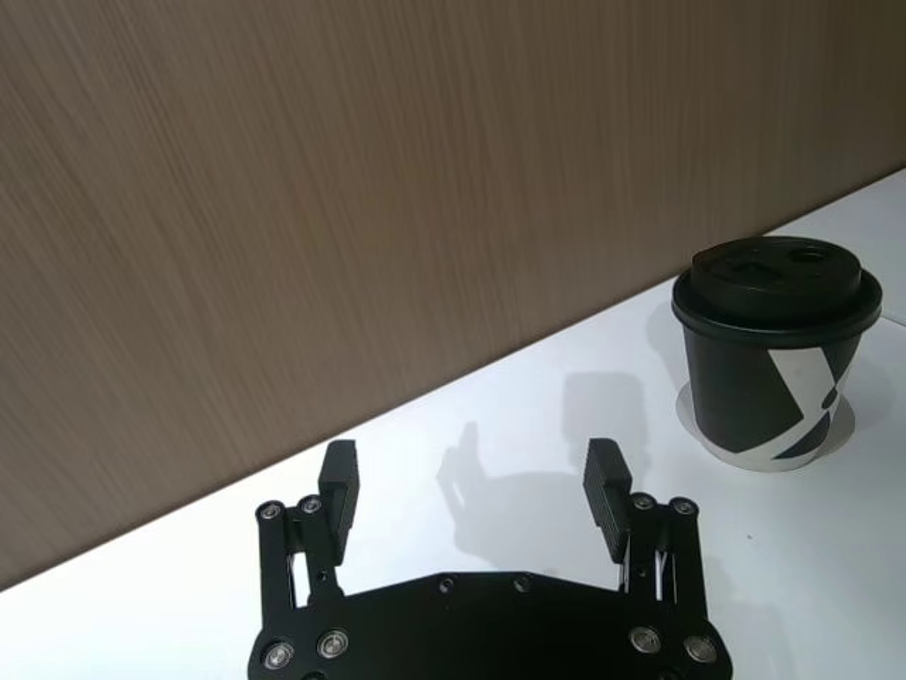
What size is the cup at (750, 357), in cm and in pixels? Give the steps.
Real size ≈ 12.2 cm
Opposite edges: (710, 451), (803, 239)
Size in pixels = √((803 − 710)² + (451 − 239)²) = 232 px
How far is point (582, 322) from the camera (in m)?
0.467
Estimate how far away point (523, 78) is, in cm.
37.0
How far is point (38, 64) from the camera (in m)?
0.260
